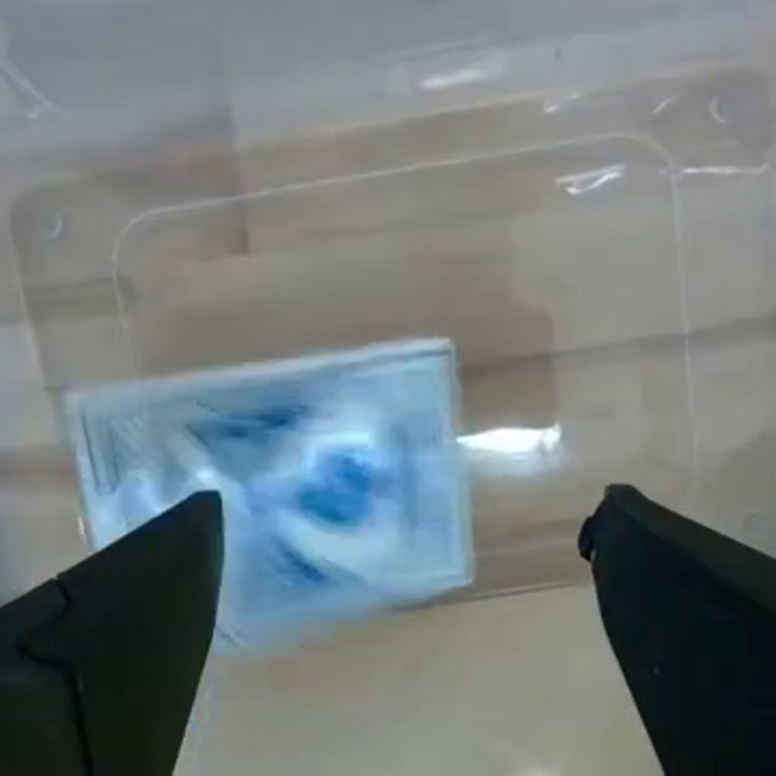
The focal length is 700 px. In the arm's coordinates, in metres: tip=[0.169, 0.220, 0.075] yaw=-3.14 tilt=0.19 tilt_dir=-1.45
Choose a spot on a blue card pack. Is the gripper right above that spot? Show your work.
Blue card pack: pixel (313, 434)
Where the gripper would land: (388, 431)
Gap right in the image: about -0.019 m
Gap up in the image: about -0.001 m
Image right, in the arm's axes = (cos(yaw), sin(yaw)) = (cos(-3.14), sin(-3.14)) = (-1.000, -0.002)
Image up, in the arm's axes = (-sin(yaw), cos(yaw)) = (0.002, -1.000)
Move = gap right * image right + gap up * image up = -0.019 * (-1.000, -0.002) + (-0.001) * (0.002, -1.000) = (0.019, 0.001) m
Target = tip + move = (0.169, 0.220) + (0.019, 0.001) = (0.188, 0.221) m
Length of the move = sqrt(0.019^2 + 0.001^2) = 0.019 m
Lined up (within 0.02 m)? 0.019 < 0.02, so yes
